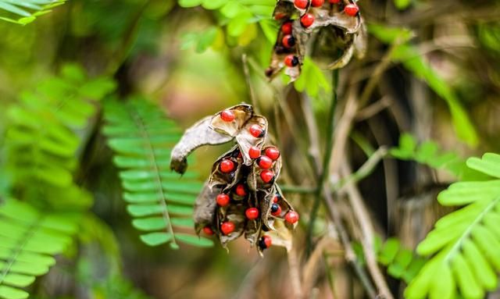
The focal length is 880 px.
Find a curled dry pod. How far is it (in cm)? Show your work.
Pixel: (208, 134)
Edge pixels: (170, 159), (251, 106)
Apparent size = √((251 − 170)² + (159 − 106)²) = 97 px
Real size ≈ 3.9 cm
Depth = focal length × real size / apparent size = 880 × 3.9 / 97 = 35.4 cm
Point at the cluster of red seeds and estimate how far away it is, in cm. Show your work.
Pixel: (242, 187)
Edge pixels: (230, 111), (261, 248)
Apparent size = √((261 − 230)² + (248 − 111)²) = 140 px
Real size ≈ 5.6 cm
Depth = focal length × real size / apparent size = 880 × 5.6 / 140 = 35.2 cm
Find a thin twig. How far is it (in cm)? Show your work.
Pixel: (249, 82)
Edge pixels: (242, 54), (257, 112)
Apparent size = √((257 − 242)² + (112 − 54)²) = 60 px
Real size ≈ 2.7 cm
Depth = focal length × real size / apparent size = 880 × 2.7 / 60 = 39.6 cm
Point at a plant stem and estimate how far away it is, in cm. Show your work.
Pixel: (325, 161)
Edge pixels: (308, 254), (337, 69)
Apparent size = √((337 − 308)² + (254 − 69)²) = 187 px
Real size ≈ 9.1 cm
Depth = focal length × real size / apparent size = 880 × 9.1 / 187 = 42.8 cm
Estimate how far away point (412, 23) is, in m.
0.532
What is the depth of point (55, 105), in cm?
50.4
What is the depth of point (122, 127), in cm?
48.5
